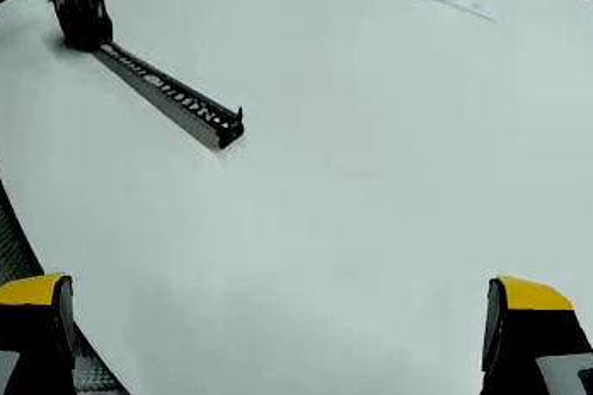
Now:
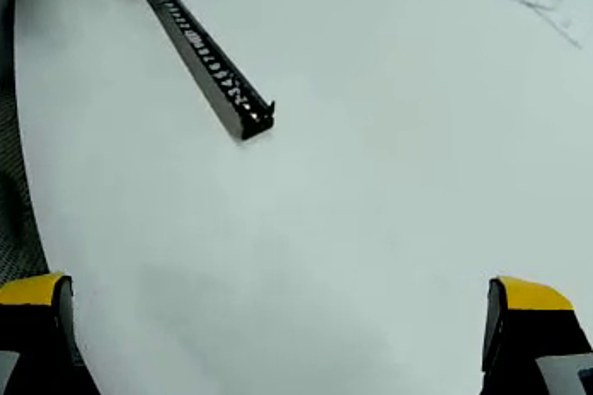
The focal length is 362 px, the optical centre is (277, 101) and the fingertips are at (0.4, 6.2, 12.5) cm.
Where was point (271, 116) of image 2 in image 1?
[241, 123]
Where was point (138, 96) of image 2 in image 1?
[113, 136]
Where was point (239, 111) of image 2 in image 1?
[212, 125]
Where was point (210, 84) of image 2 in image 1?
[178, 111]
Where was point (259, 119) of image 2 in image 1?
[230, 127]
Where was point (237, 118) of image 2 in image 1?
[212, 131]
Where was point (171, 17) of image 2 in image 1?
[127, 69]
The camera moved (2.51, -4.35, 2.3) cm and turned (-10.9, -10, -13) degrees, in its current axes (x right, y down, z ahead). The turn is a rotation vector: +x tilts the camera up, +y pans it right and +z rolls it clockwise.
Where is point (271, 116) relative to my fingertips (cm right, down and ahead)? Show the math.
Match in image 1: (241, 123)
Lens distortion: small
Without the rotation = (241, 123) rotated by (10.9, 10, 13) degrees = (308, 53)
Parallax in y = 53 − 116 = -63 px
Pixels from centre = 53 − 101 = -48 px
Depth = (focal length × move down − pixels from centre × move ahead) / parallax = (362 × (-4.35) − (-48) × 2.3) / (-63) = (-1574.7 − (-110.4)) / (-63) = -1464.3 / (-63) = 23.2 cm
Right of the camera = (x − centre x) × depth / focal length = (271 − 277) × 23.2 / 362 = -0.4 cm
Down from the camera = (y − centre y) × depth / focal length = (116 − 101) × 23.2 / 362 = 1.0 cm
From the fingertips = (right, down, depth) − fingertips = (-0.4, 1.0, 23.2) − (0.4, 6.2, 12.5) = (-0.8, -5.2, 10.7) cm
Would closing now pinch that exact spot? no
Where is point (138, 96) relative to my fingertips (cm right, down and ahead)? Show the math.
Match in image 1: (113, 136)
Lens distortion: large, but it has little effect on this depth
Without the rotation = (113, 136) rotated by (10.9, 10, 13) degrees = (187, 38)
Parallax in y = 38 − 96 = -58 px
Pixels from centre = 38 − 101 = -63 px
Depth = (focal length × move down − pixels from centre × move ahead) / parallax = (362 × (-4.35) − (-63) × 2.3) / (-58) = (-1574.7 − (-144.9)) / (-58) = -1429.8 / (-58) = 24.7 cm
Right of the camera ≈ -10.0 cm
Down from the camera ≈ -0.4 cm
From the fingertips = (right, down, depth) − fingertips = (-10.0, -0.4, 24.7) − (0.4, 6.2, 12.5) = (-10.4, -6.6, 12.2) cm
Would closing now pinch that exact spot? no
